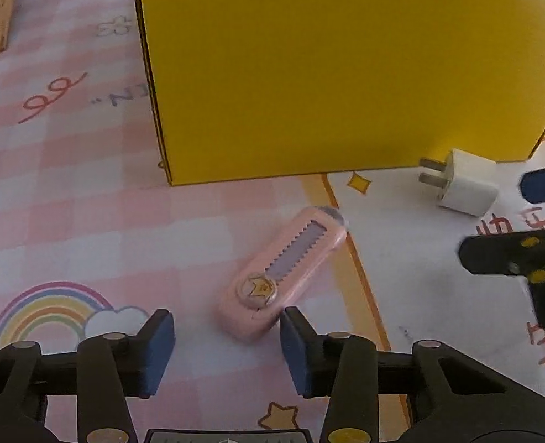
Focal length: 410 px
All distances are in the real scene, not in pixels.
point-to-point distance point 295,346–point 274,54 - 11.0 centimetres.
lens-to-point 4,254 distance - 17.9 centimetres.
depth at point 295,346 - 11.4 centimetres.
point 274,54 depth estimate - 15.6 centimetres.
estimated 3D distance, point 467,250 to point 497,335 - 4.7 centimetres.
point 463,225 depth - 21.0 centimetres.
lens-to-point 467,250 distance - 17.0 centimetres.
